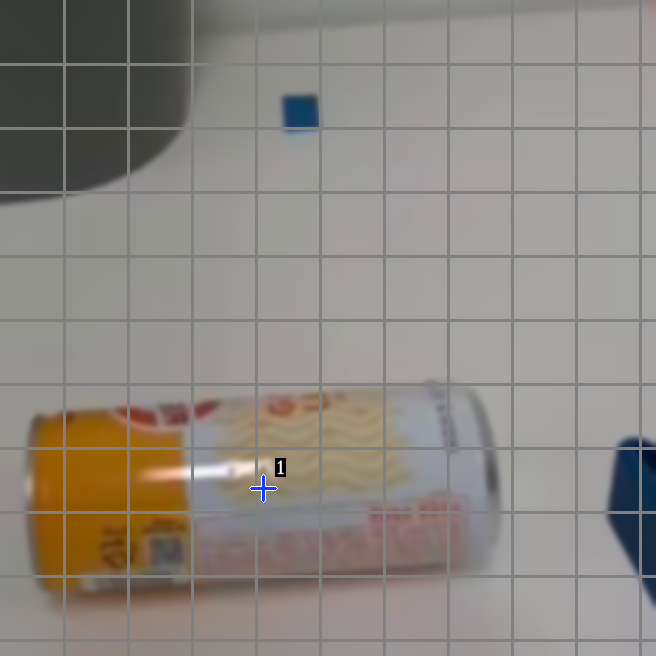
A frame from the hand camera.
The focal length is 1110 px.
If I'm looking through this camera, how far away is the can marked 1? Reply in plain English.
I'd say 31.0 cm.
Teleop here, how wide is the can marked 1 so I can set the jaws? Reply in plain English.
Best guess: 5.2 cm.
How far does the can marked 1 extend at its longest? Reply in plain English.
I'd put the can marked 1 at 13.2 cm.
